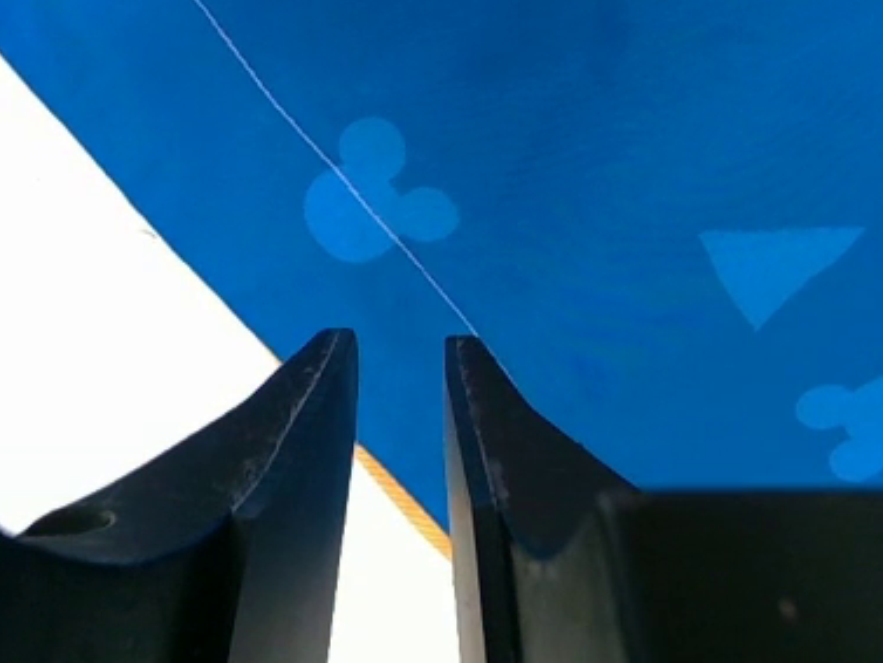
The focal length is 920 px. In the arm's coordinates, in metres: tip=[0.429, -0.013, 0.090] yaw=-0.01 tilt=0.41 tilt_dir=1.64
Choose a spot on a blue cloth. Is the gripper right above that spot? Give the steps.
Blue cloth: pixel (727, 33)
Where the gripper would land: (419, 193)
Offset right in the image ≈ 0.062 m
Offset up in the image ≈ 0.039 m
Image right, in the arm's axes = (cos(yaw), sin(yaw)) = (cos(-0.01), sin(-0.01)) = (1.000, -0.010)
Image up, in the arm's axes = (-sin(yaw), cos(yaw)) = (0.010, 1.000)
Move = offset right × image right + offset up × image up = 0.062 × (1.000, -0.010) + 0.039 × (0.010, 1.000) = (0.062, 0.038) m
Goal = tip + move = (0.429, -0.013) + (0.062, 0.038) = (0.491, 0.025) m
Length of the move = √(0.062² + 0.038²) = 0.073 m
Lined up (within 0.02 m)? 0.073 ≥ 0.02, so no
